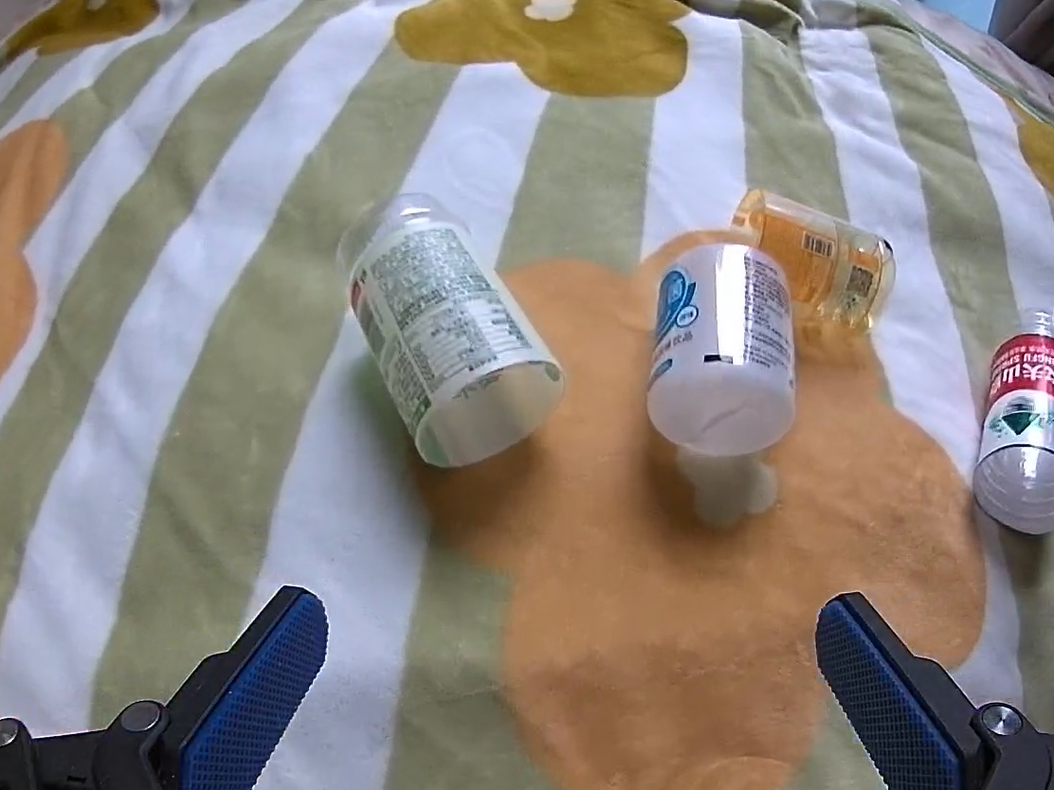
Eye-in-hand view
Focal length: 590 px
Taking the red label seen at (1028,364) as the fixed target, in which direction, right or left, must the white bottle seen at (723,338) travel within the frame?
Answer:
Right
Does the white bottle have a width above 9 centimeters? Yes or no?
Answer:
No
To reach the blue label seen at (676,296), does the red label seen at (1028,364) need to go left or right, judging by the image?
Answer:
Left
